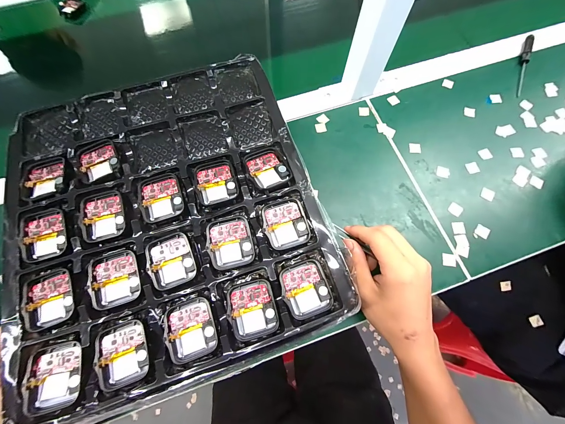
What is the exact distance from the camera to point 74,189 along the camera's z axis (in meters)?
0.216

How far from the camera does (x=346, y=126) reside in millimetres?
371

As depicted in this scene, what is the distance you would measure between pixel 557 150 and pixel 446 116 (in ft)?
0.545

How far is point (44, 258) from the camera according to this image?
0.661ft

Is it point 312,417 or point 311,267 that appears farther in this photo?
point 312,417

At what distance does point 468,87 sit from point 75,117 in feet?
1.827

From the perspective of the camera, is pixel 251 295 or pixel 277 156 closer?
pixel 251 295

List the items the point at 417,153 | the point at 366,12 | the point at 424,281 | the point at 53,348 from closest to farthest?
the point at 53,348
the point at 424,281
the point at 366,12
the point at 417,153

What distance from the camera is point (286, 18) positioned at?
0.681 metres

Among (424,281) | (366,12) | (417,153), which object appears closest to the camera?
(424,281)

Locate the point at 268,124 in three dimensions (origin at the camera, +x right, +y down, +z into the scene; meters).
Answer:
(-0.014, -0.092, 0.251)

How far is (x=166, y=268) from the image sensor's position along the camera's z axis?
7.93 inches

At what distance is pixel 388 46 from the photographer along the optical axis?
30.8 centimetres

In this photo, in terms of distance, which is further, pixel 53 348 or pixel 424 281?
pixel 424 281

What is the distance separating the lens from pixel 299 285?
0.200 meters

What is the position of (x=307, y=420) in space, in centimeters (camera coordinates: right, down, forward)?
(4.1, 34.0, 38.9)

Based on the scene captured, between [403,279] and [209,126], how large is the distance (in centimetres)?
24.9

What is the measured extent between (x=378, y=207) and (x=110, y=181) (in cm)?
31.1

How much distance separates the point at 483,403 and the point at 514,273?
91.9 centimetres

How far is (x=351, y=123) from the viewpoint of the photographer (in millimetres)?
372

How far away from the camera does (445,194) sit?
1.095ft

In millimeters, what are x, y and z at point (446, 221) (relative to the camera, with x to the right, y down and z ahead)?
(221, 12, 320)

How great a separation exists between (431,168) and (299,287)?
0.927 feet
